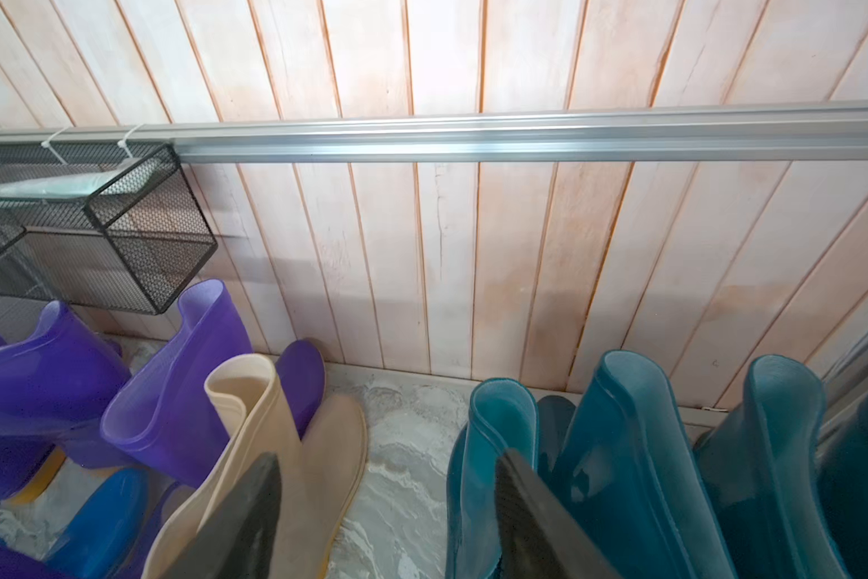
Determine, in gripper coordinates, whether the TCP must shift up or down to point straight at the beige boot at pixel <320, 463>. down
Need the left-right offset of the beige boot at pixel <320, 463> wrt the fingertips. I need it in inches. 3.4 inches left
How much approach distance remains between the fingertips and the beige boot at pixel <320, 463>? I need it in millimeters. 235 millimeters
